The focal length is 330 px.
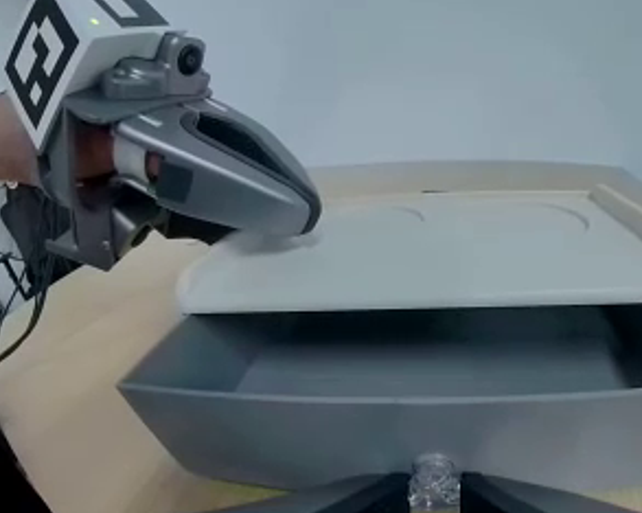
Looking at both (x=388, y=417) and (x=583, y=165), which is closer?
(x=388, y=417)

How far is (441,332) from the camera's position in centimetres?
18.6

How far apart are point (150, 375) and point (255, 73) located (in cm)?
117.1

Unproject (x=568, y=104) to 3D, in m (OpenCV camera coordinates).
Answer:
(0.579, -0.420, 0.657)

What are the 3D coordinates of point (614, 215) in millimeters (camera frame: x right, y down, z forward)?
(169, -33, 146)

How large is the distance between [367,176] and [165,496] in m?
0.748

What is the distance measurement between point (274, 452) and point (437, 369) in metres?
0.090

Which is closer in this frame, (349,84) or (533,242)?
(533,242)

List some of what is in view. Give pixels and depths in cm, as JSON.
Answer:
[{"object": "open drawer", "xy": [452, 404], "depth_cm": 8.9}]

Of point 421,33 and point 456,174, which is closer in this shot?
point 456,174

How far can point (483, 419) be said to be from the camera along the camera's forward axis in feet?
0.286

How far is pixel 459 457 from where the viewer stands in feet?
0.311

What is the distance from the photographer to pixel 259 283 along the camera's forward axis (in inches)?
6.33

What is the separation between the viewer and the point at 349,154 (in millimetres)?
1048

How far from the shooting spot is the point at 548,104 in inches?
27.06

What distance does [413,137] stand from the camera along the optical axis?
92.1 cm

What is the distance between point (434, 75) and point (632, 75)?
1.668 ft

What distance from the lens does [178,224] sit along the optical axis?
235mm
